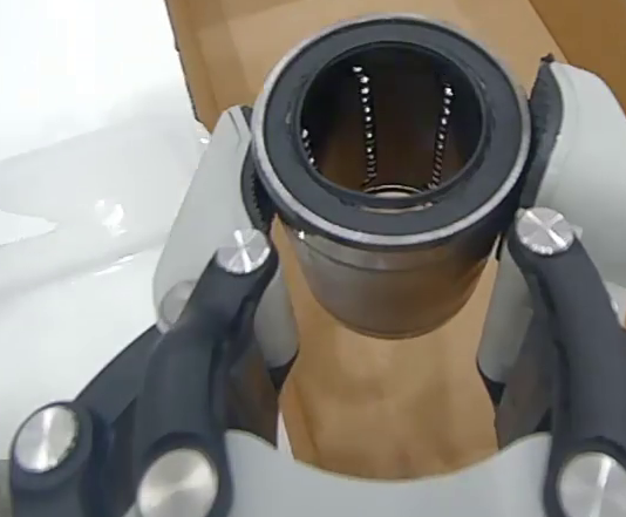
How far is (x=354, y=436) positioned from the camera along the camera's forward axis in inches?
10.54

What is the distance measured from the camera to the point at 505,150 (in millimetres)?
99

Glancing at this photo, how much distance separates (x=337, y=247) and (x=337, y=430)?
183mm

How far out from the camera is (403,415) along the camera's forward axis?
0.267m

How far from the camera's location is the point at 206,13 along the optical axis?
1.085 feet

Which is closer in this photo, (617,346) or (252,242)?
(617,346)

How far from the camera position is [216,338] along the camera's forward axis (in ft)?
0.277

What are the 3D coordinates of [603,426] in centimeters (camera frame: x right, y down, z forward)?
(3.3, 2.0, 6.6)

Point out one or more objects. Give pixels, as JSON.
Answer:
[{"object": "bearing", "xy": [392, 204]}]

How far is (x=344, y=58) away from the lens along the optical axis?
0.111m

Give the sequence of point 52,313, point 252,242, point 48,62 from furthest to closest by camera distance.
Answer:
point 48,62
point 52,313
point 252,242

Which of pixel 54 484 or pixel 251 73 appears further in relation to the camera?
pixel 251 73

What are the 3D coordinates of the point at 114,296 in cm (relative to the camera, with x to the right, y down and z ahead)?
(-9.5, 1.5, 29.9)

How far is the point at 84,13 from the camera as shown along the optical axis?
345 mm

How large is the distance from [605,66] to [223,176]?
247mm

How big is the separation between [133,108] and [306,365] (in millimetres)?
171

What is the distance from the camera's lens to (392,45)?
0.361 feet

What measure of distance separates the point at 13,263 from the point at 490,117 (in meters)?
0.243
